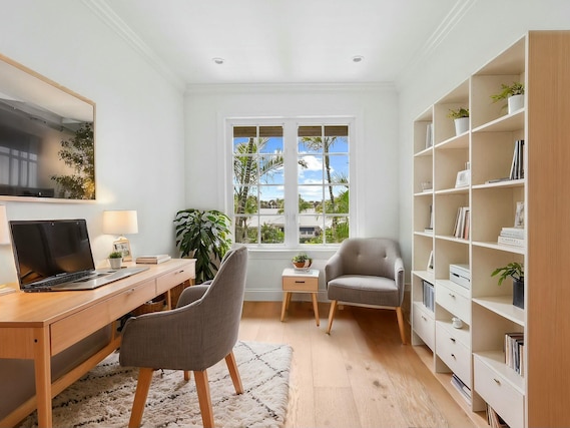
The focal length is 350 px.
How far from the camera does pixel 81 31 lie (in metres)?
2.28

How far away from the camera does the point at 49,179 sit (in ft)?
6.61

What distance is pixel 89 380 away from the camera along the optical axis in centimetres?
220

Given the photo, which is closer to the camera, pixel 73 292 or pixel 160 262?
pixel 73 292

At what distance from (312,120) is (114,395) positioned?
3393 millimetres

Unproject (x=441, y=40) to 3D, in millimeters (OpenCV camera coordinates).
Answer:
(1299, -1445, 2929)

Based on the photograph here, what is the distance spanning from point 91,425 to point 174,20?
9.10 ft

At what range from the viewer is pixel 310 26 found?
2787mm

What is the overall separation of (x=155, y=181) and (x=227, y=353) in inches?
81.8

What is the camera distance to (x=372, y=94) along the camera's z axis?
13.4 feet

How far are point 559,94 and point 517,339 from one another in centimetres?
117

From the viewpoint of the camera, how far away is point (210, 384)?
2.20 m

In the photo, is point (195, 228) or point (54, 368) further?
point (195, 228)

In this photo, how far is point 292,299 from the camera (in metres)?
4.18

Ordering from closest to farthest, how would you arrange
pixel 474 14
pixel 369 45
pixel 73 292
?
pixel 73 292
pixel 474 14
pixel 369 45

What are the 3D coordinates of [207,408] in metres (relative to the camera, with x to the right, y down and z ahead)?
(-0.38, 0.96, 1.70)

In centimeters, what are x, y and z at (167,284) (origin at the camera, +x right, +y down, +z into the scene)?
(-83, 50, 241)

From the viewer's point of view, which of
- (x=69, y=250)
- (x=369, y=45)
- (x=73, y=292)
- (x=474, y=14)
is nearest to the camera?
(x=73, y=292)

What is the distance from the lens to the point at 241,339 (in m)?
3.03

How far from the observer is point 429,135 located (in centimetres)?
284

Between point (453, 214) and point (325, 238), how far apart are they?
6.10 ft

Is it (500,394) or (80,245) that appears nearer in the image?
(500,394)

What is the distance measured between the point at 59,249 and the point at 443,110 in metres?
2.72
